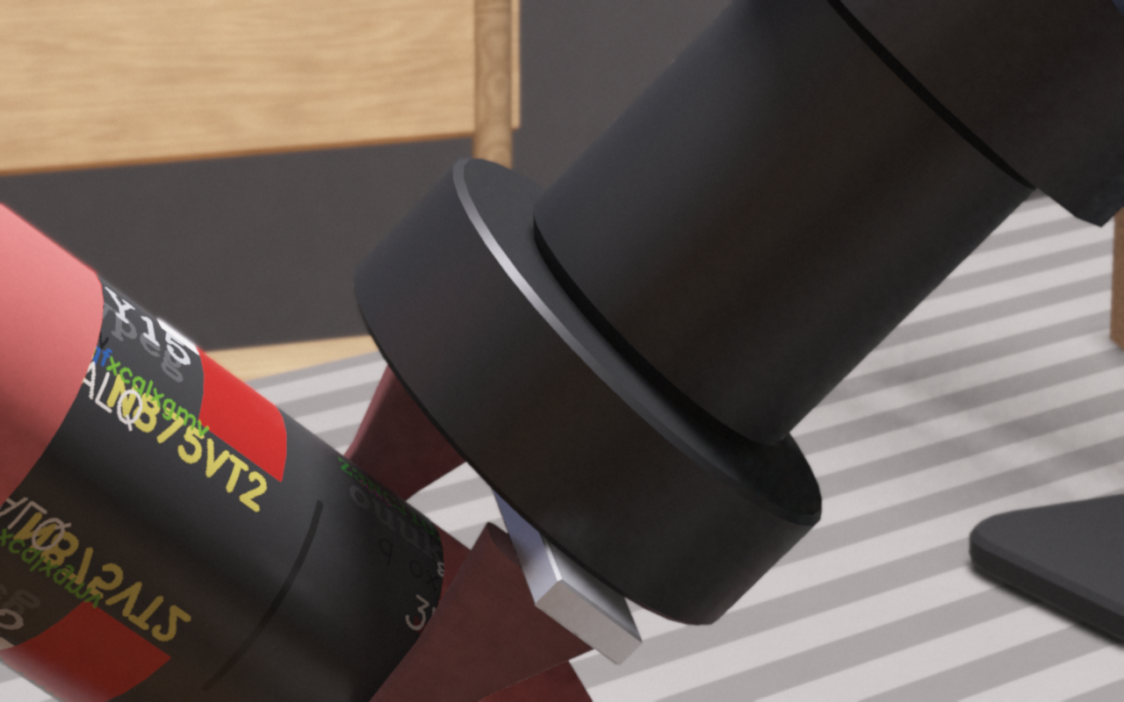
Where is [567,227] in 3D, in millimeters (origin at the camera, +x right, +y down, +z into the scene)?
(1, -20, 617)

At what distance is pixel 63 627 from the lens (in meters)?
0.61

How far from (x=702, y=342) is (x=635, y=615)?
49.4 centimetres

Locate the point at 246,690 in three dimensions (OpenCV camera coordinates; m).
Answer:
(-0.050, 0.054, 0.618)

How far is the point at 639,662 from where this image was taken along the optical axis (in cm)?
105.7

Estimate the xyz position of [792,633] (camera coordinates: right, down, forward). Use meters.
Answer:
(0.064, 0.079, 1.081)

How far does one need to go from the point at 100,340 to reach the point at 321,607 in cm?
5.7

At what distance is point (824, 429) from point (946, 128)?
0.69 meters

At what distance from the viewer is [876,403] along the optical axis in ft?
4.34

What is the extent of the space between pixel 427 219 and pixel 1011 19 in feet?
0.33

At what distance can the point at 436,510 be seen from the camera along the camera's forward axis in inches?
47.16

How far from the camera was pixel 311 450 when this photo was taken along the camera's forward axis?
2.071 feet

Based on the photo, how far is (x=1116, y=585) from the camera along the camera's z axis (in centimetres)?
108.5

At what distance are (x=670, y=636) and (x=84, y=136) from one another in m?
1.58

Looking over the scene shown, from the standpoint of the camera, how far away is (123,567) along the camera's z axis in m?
0.60

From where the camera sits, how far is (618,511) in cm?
60.3

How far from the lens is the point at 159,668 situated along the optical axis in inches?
24.16

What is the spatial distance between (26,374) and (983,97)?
15.1 centimetres
